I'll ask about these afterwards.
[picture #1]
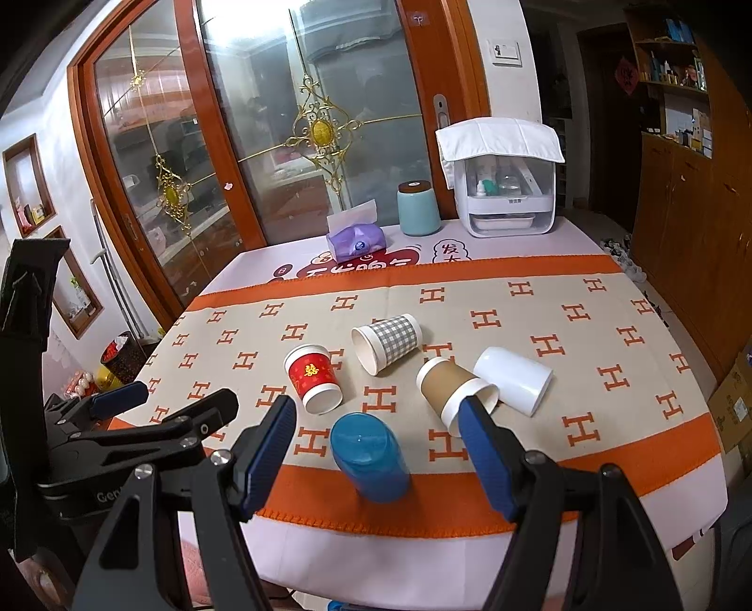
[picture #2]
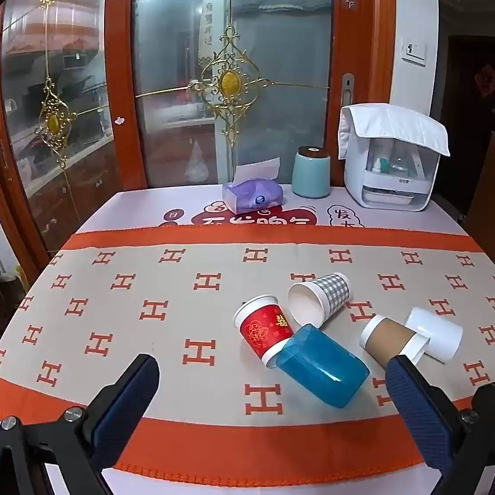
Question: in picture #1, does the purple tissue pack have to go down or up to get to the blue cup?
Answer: down

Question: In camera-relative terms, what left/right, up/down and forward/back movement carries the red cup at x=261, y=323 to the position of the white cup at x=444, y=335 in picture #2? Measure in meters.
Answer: 0.262 right, 0.025 down, 0.010 back

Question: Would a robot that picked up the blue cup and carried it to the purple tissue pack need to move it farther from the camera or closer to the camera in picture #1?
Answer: farther

